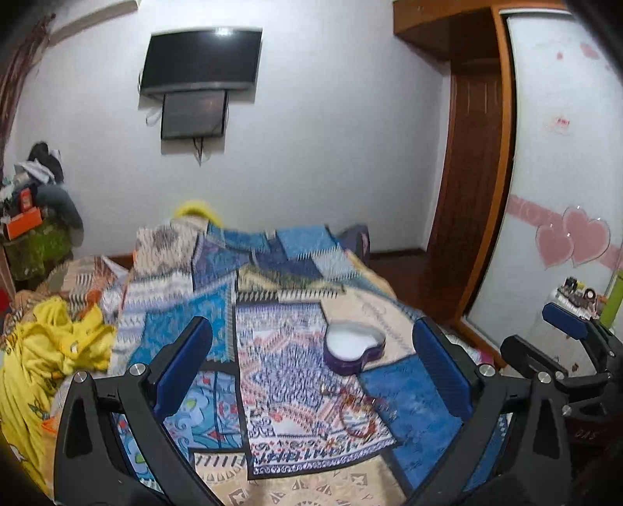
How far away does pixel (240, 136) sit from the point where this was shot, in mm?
about 1316 millimetres
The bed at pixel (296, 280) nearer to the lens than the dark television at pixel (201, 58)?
yes
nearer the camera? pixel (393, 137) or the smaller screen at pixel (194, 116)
the smaller screen at pixel (194, 116)
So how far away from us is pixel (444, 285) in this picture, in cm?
about 179.7 centimetres
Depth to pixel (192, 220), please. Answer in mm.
about 815 millimetres
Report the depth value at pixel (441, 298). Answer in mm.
about 1633 millimetres
